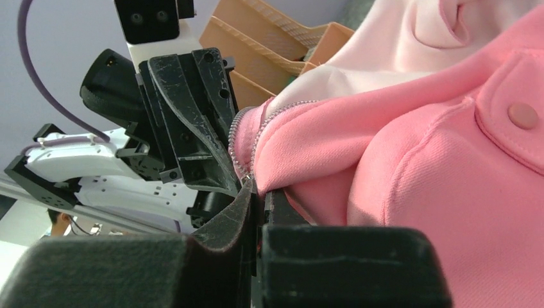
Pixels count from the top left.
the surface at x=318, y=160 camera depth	5.1 inches.
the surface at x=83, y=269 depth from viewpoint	1.3 inches.
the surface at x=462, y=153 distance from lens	4.6 inches.
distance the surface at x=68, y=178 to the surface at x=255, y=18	20.8 inches.
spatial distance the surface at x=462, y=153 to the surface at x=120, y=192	18.9 inches.
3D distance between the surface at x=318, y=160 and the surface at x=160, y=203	15.9 inches.
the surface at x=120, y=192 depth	17.9 inches.
